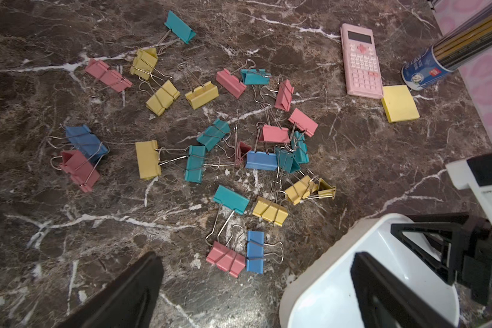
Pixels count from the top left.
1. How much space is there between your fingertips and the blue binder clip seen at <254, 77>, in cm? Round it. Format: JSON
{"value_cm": 31}
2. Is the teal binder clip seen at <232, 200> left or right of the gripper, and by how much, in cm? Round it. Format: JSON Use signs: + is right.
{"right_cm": -4}
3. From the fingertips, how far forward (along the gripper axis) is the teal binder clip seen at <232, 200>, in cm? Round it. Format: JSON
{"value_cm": 18}
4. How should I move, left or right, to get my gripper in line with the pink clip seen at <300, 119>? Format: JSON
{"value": "right"}
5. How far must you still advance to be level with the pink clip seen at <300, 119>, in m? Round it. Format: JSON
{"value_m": 0.28}
